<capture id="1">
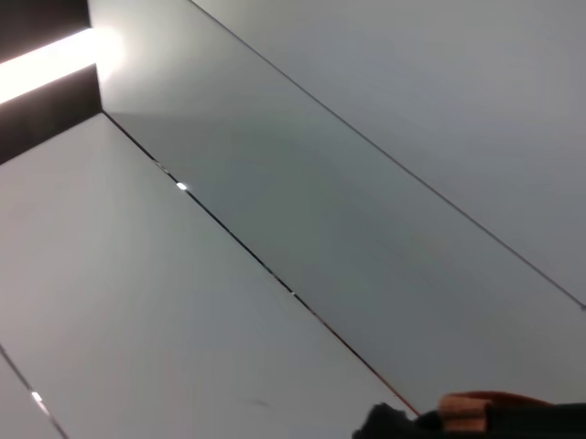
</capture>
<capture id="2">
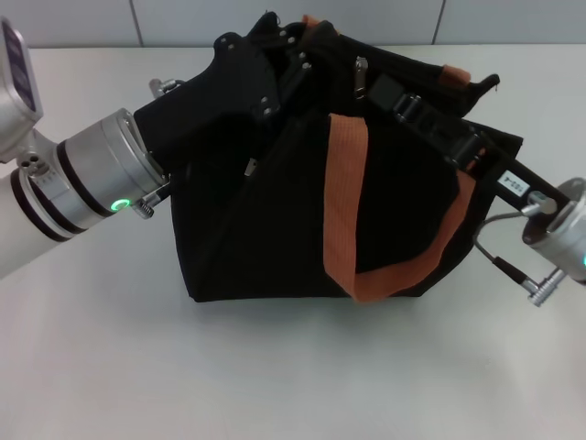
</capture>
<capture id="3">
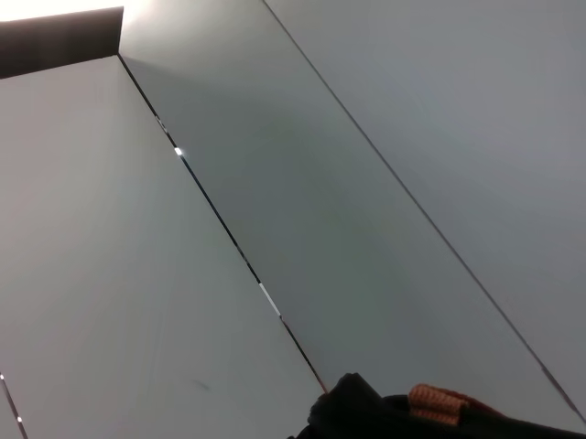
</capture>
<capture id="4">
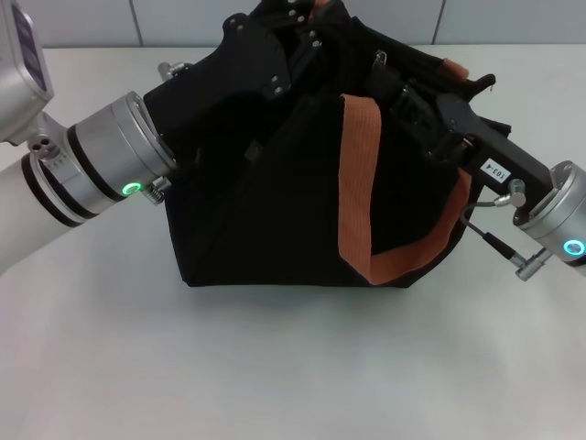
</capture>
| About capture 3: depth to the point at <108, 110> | 100.6 cm |
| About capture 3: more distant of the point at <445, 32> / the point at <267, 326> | the point at <267, 326> |
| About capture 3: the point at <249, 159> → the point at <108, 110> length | 33.8 cm |
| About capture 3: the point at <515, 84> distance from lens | 47.1 cm |
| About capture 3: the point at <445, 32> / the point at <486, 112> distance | 8.2 cm |
